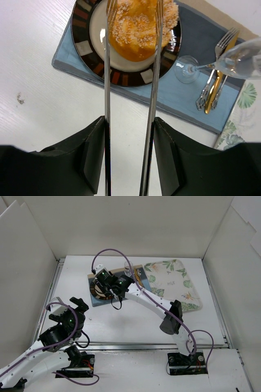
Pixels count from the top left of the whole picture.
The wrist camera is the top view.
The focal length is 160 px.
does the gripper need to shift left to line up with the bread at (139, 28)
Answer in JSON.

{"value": false}

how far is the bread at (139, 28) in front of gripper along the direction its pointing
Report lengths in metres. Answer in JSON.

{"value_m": 0.166}

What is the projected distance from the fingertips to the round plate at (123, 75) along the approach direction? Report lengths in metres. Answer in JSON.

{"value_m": 0.162}

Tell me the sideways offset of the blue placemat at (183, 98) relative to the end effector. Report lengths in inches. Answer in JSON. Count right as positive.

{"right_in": 4.9}

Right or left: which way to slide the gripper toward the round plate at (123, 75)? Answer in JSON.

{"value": "left"}

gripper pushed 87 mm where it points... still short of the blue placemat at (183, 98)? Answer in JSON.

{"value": true}

